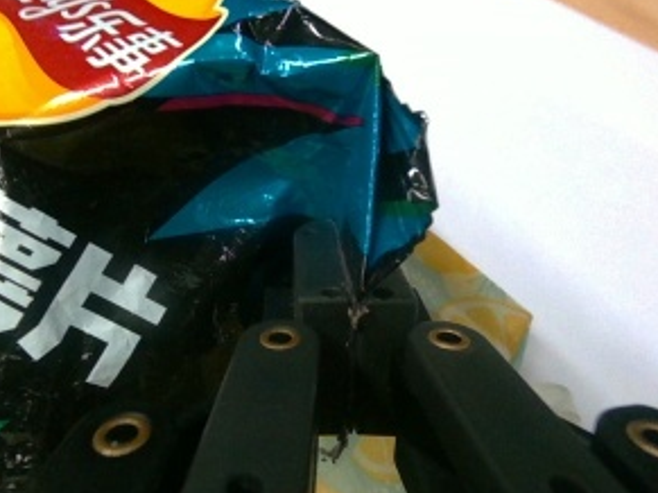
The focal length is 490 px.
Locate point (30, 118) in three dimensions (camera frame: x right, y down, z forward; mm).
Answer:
(-51, -22, 78)

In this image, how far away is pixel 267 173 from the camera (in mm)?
87

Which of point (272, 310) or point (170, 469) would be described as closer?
point (170, 469)

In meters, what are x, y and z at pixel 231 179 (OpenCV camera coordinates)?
(-0.017, -0.012, 0.084)

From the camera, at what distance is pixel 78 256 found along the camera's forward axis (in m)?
0.072

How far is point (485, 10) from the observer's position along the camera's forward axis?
0.281 metres

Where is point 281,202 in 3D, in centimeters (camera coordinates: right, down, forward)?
(-0.9, -0.8, 8.9)

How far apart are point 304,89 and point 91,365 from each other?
57mm

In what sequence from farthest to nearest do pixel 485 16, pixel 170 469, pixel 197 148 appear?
pixel 485 16
pixel 197 148
pixel 170 469

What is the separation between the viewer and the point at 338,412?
8.3 cm

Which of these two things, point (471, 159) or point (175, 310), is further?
point (471, 159)

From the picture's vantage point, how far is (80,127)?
0.069 meters

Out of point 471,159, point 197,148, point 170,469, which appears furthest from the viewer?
point 471,159

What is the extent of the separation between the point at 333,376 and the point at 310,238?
26mm

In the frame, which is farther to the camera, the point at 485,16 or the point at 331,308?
the point at 485,16

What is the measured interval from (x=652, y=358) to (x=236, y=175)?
0.527 feet

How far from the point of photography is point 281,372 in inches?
2.60

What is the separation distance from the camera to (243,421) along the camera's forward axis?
0.187ft

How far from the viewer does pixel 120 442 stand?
0.058 meters

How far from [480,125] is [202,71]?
0.612ft

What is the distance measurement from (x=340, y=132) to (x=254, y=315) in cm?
3.8

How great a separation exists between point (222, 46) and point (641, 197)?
19.4cm

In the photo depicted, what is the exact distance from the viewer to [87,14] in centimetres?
9.2
